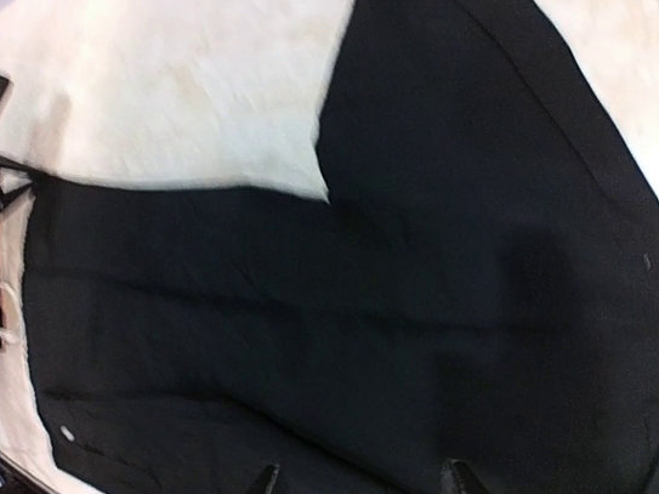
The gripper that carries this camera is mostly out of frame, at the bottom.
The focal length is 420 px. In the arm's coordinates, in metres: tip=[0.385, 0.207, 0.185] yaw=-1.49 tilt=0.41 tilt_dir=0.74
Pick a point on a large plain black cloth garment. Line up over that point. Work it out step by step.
Large plain black cloth garment: at (472, 305)
Spot straight below the gripper: (432, 324)
Offset right in the picture ≈ 0.025 m
Offset up in the picture ≈ 0.013 m
Picture right, in the arm's axes = (cos(yaw), sin(yaw)) = (cos(-1.49), sin(-1.49)) = (0.081, -0.997)
Picture up, in the arm's axes = (-sin(yaw), cos(yaw)) = (0.997, 0.081)
Move = offset right · picture right + offset up · picture up = 0.025 · (0.081, -0.997) + 0.013 · (0.997, 0.081) = (0.015, -0.024) m
Target = tip + move = (0.385, 0.207) + (0.015, -0.024) = (0.400, 0.183) m
Length of the move = √(0.015² + (-0.024)²) = 0.028 m
Lined up before moving (within 0.02 m)? 0.028 ≥ 0.02, so no
